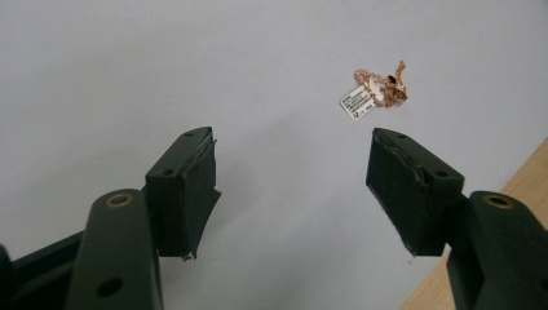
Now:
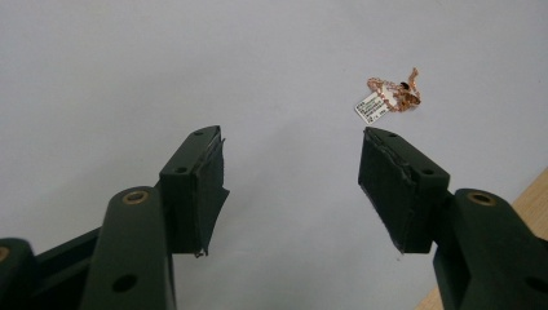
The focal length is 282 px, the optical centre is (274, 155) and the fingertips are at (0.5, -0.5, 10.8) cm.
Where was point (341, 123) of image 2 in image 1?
[327, 118]
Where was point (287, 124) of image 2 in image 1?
[269, 118]
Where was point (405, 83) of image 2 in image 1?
[392, 76]
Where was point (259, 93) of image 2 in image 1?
[237, 83]
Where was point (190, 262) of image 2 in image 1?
[176, 266]
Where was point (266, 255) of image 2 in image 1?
[256, 257]
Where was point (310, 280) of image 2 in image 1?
[301, 284]
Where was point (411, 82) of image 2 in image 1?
[398, 75]
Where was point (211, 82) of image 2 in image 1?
[183, 67]
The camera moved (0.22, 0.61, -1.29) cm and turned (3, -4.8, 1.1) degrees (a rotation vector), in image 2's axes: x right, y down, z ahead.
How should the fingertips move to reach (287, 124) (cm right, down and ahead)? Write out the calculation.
Same point in image 1: (269, 118)
Lens distortion: small
With the camera's turn undone = (269, 118) rotated by (-3, 4.8, -1.1) degrees = (292, 133)
Shift in y = 133 - 124 = 9 px, too small to triangulate
Depth: about 16.6 cm
Right of the camera = (x - centre x) * depth / focal length = (287 - 274) * 16.6 / 282 = 0.8 cm
Down from the camera = (y - centre y) * depth / focal length = (124 - 155) * 16.6 / 282 = -1.8 cm
Offset = (right, down, depth) - fingertips = (0.8, -1.8, 16.6) - (0.5, -0.5, 10.8) = (0.3, -1.3, 5.8) cm
Between the fingers? no
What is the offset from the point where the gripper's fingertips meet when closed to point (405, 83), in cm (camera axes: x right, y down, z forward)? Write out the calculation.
Same point in image 1: (392, 76)
Lens distortion: small
With the camera's turn undone = (392, 76) rotated by (-3, 4.8, -1.1) degrees = (418, 86)
Shift in x = 418 - 405 = 13 px
Pixels from centre = 418 - 274 = 144 px
Depth = (focal length * move right - pixels from centre * move ahead) / shift = (282 * 0.22 - 144 * (-1.29)) / 13 = (62.04 - (-185.76)) / 13 = 247.8 / 13 = 19.1 cm
Right of the camera = (x - centre x) * depth / focal length = (405 - 274) * 19.1 / 282 = 8.9 cm
Down from the camera = (y - centre y) * depth / focal length = (83 - 155) * 19.1 / 282 = -4.9 cm
Offset = (right, down, depth) - fingertips = (8.9, -4.9, 19.1) - (0.5, -0.5, 10.8) = (8.4, -4.4, 8.3) cm
Between the fingers? no
